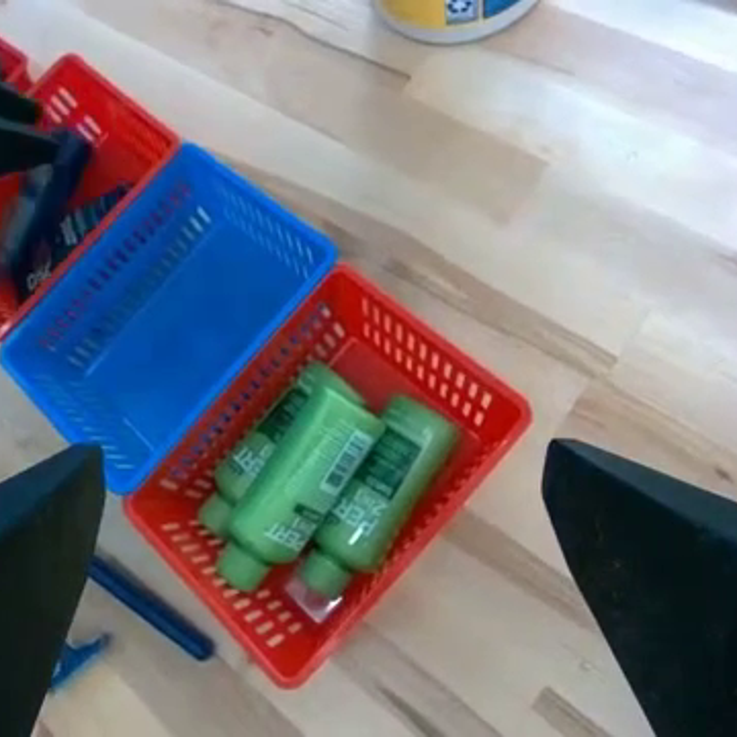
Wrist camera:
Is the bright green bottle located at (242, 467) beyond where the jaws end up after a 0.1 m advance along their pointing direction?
yes

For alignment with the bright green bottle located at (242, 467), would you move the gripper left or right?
left

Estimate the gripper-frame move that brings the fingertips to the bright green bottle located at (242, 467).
0.029 m left, 0.103 m down, 0.189 m forward

